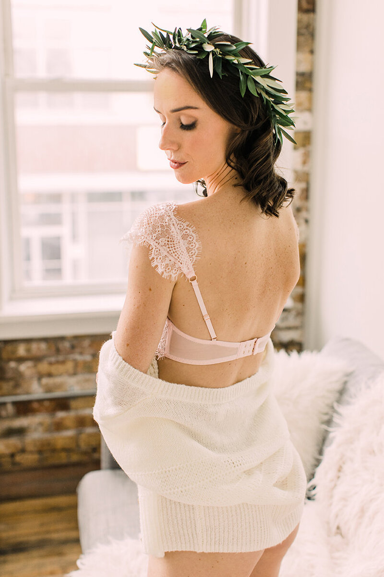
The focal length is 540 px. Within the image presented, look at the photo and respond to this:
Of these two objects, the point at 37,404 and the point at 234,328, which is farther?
the point at 37,404

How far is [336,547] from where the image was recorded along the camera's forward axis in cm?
150

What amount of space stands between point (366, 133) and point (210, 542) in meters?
1.64

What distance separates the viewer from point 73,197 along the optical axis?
266 cm

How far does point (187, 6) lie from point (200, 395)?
85.2 inches

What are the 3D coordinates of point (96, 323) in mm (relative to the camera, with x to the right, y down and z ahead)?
(-458, 168, 2570)

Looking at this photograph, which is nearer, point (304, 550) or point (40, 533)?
point (304, 550)

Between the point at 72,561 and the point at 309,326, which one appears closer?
the point at 72,561

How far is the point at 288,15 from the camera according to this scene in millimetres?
2348

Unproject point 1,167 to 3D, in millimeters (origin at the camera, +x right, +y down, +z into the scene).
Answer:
(-847, -537, 2385)

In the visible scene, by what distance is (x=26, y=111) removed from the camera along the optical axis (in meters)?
2.52

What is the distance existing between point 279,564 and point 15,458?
1757 mm

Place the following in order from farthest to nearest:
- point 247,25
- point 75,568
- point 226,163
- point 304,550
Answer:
1. point 247,25
2. point 75,568
3. point 304,550
4. point 226,163

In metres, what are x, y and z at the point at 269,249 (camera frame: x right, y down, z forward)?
(0.16, -0.08, 1.10)

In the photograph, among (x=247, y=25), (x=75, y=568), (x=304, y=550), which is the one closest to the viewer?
(x=304, y=550)

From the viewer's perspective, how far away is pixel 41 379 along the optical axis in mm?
2600

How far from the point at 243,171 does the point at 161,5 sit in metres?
1.89

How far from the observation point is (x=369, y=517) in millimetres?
1408

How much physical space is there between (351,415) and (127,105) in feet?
5.88

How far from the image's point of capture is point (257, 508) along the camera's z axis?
3.66 feet

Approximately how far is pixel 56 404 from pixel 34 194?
1.03 m

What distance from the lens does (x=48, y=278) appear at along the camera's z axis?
8.89 ft

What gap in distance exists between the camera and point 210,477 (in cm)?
105
